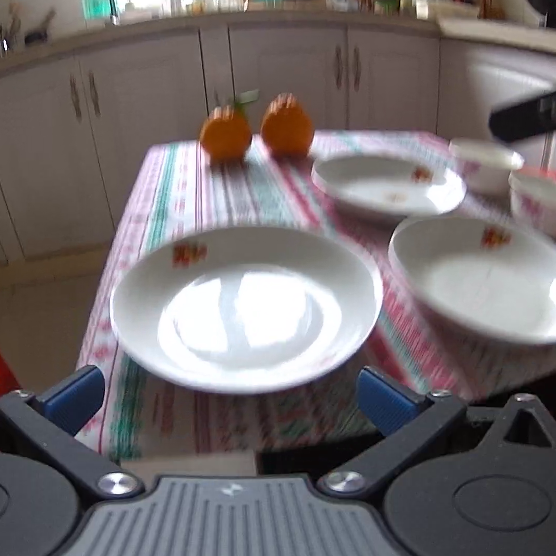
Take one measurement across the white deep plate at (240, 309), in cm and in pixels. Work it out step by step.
Real span ≈ 17.3 cm
Edge pixels: (110, 310), (379, 310)
Span in pixels = 379 − 110 = 269 px
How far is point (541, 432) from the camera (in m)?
0.06
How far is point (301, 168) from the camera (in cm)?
54.1
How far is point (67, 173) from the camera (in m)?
1.19
